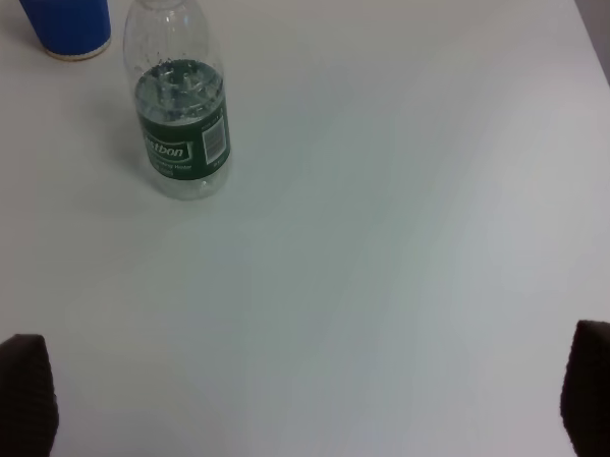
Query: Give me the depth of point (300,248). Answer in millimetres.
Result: around 425 millimetres
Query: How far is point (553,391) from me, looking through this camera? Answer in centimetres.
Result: around 36.9 centimetres
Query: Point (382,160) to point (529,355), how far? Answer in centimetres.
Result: around 18.1 centimetres
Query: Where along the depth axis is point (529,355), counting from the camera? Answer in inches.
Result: around 15.0 inches
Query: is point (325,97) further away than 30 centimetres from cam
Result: yes
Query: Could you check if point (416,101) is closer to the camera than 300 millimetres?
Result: no
